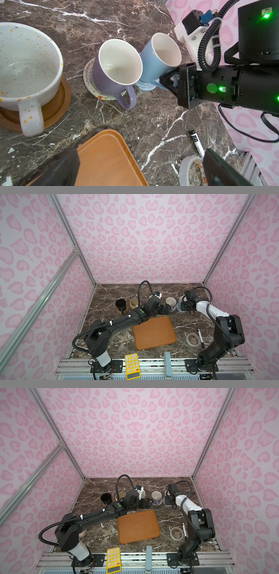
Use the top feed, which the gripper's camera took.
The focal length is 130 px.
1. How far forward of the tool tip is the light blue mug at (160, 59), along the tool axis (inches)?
about 7.5 in
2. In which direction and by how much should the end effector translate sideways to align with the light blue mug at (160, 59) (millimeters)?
43 mm right
